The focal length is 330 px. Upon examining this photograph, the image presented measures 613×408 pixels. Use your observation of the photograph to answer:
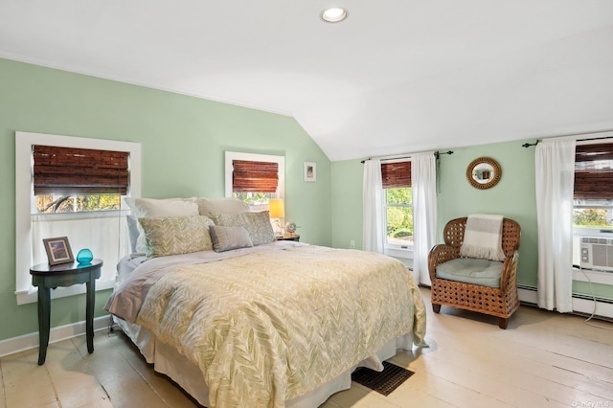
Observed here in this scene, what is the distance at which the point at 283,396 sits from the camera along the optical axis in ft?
5.38

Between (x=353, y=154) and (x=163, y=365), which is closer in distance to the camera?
(x=163, y=365)

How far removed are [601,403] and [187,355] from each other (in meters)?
2.47

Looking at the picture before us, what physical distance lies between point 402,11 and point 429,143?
8.27 feet

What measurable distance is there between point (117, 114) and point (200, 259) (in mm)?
1928

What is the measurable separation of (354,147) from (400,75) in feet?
6.20

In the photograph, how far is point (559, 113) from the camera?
11.1 ft

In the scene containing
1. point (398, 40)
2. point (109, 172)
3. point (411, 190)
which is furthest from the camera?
point (411, 190)

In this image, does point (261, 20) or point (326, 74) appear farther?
point (326, 74)

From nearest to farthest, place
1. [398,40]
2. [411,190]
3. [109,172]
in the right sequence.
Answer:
[398,40]
[109,172]
[411,190]

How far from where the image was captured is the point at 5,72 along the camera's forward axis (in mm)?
2861

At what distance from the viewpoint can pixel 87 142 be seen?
3236mm

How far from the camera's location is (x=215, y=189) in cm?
421

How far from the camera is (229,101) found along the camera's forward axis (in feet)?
14.2

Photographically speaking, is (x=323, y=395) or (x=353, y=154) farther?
(x=353, y=154)

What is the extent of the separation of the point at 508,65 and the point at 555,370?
8.51 feet

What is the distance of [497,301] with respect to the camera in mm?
3236

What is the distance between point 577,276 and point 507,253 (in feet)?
2.20

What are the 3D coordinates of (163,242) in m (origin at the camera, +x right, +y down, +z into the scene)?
(-1.22, 0.33, 2.83)

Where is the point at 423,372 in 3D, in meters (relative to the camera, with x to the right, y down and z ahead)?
(0.86, 1.24, 2.45)

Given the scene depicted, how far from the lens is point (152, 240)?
9.29 feet

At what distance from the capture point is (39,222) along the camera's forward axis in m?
3.01

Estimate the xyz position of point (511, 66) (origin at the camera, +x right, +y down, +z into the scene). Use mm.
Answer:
(1914, -1280, 3100)
